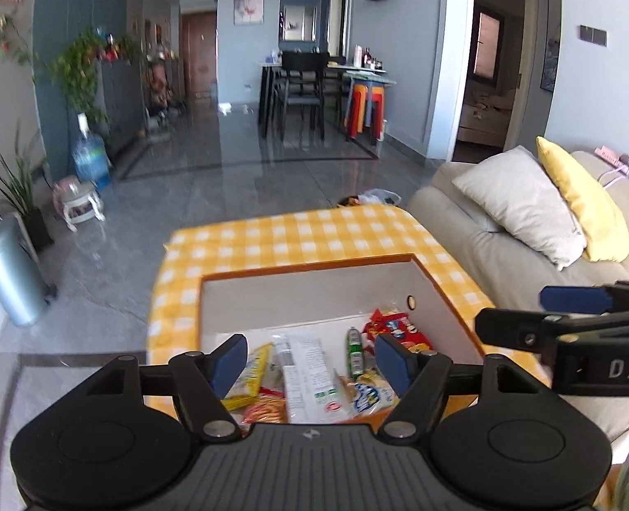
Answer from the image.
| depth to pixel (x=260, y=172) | 203 cm |
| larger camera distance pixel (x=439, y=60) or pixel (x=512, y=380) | Pixel (x=439, y=60) |
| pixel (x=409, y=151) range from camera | 248 cm |
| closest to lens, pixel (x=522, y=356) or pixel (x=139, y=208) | Pixel (x=522, y=356) |
